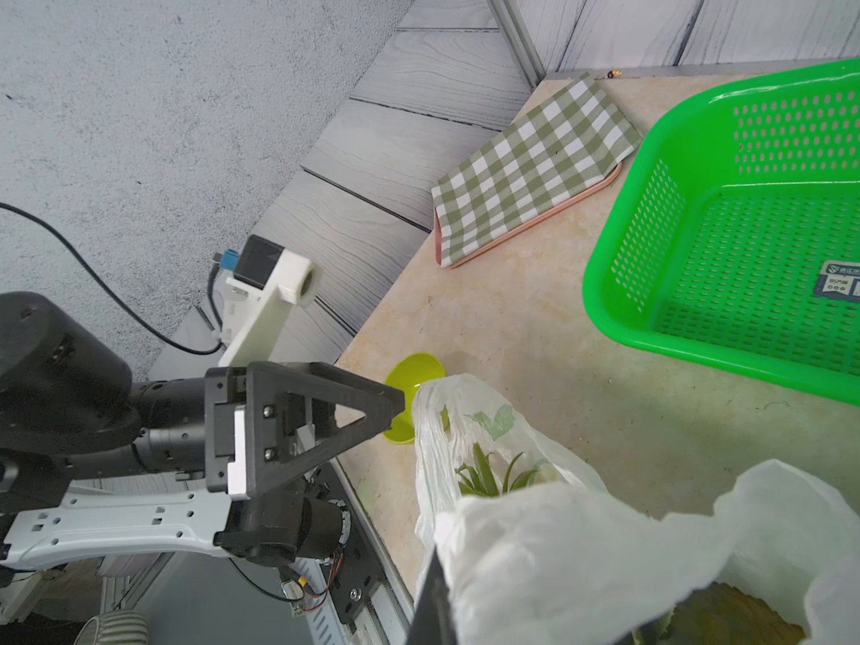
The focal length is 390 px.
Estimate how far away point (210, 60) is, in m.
0.506
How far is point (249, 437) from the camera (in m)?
0.205
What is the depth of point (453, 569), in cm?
7.7
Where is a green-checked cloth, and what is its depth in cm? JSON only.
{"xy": [563, 145], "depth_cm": 58.9}
